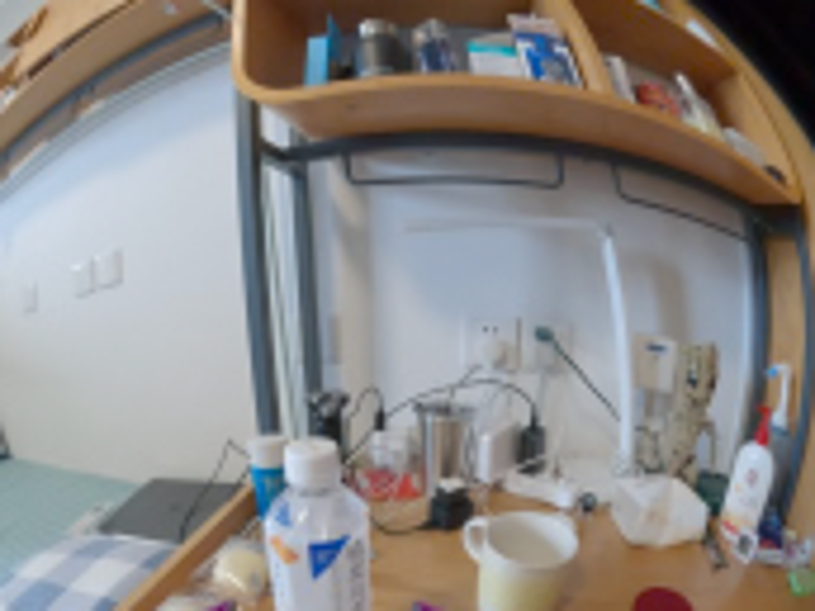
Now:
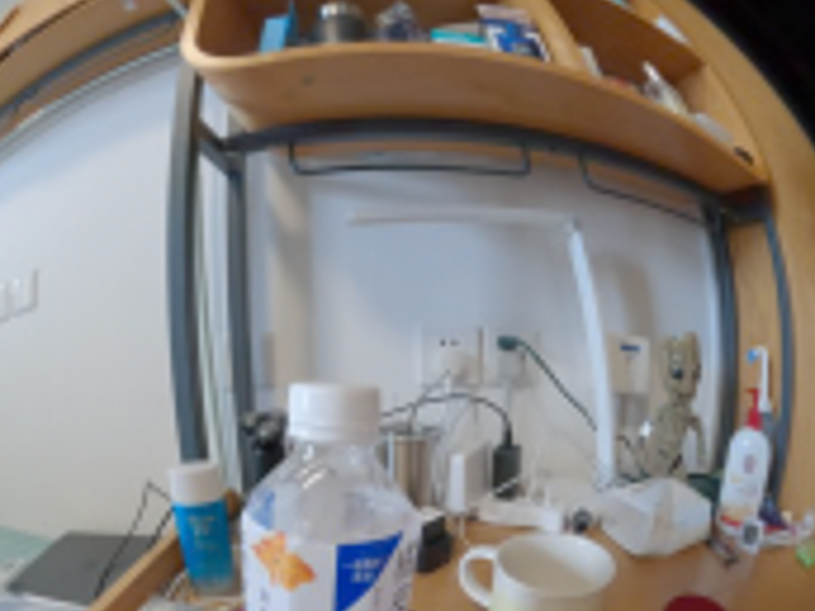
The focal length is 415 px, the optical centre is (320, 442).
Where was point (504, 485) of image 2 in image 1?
[529, 461]
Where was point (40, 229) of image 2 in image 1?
[118, 212]
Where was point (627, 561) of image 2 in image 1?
[622, 545]
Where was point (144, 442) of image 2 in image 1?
[226, 403]
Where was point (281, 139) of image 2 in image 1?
[336, 151]
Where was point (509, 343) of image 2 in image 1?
[544, 334]
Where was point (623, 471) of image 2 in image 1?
[641, 460]
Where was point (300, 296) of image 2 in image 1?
[362, 284]
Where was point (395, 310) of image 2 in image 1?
[445, 299]
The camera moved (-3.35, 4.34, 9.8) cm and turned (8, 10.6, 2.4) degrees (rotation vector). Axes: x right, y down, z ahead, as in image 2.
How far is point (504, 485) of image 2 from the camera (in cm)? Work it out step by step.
Match in image 1: (529, 461)
Lens distortion: too large to triangulate
Depth by eye ≈ 46.3 cm
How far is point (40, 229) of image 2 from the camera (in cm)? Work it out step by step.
Match in image 1: (118, 212)
Lens distortion: too large to triangulate
Depth by eye ≈ 61.2 cm
